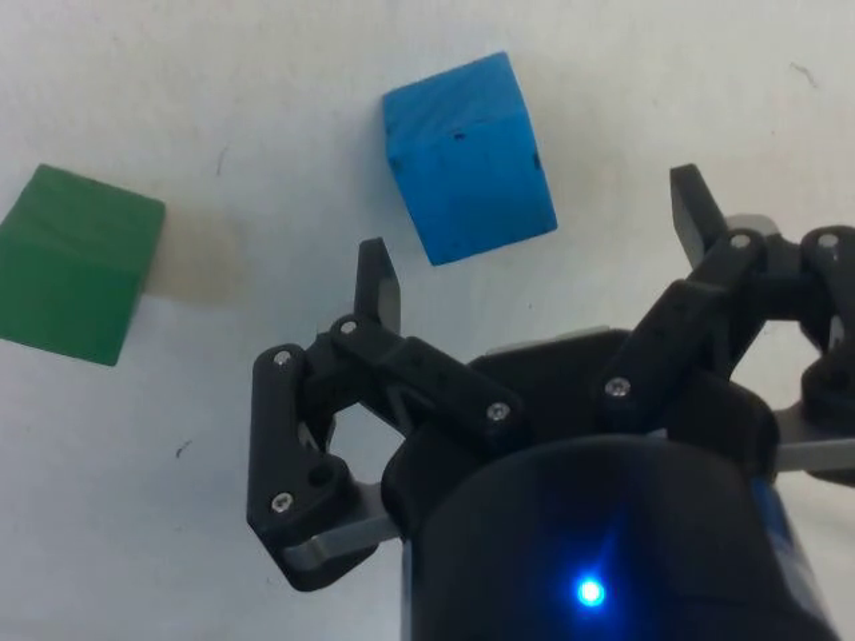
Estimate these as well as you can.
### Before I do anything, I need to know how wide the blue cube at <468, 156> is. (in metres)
0.049 m.

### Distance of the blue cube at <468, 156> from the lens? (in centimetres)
27.3 cm.

